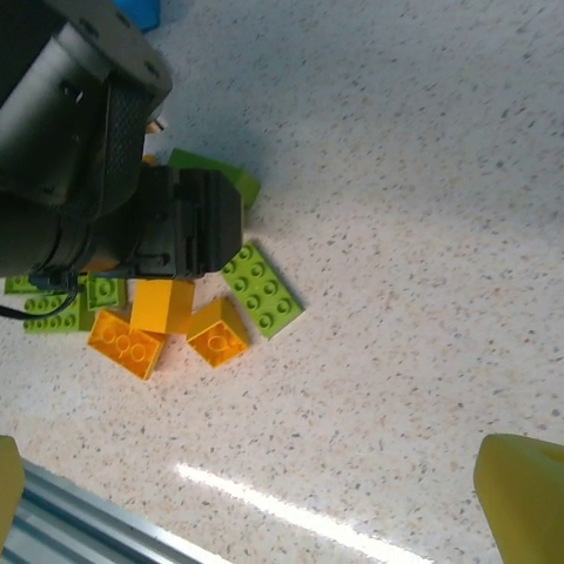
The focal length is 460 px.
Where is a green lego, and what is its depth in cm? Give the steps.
Pixel: (270, 306)
Edges: (242, 302), (276, 277)
Span in the image = √((276 − 242)² + (302 − 277)²) = 42 px
Physical span ≈ 2.9 cm
Distance = focal length × physical span / span in the image = 460 × 2.9 / 42 = 31.8 cm
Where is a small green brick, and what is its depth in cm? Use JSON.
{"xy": [106, 293], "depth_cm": 37.9}
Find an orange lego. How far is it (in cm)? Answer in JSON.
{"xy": [135, 349], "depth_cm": 34.4}
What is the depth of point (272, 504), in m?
0.306
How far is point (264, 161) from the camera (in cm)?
34.1
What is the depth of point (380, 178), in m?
0.303
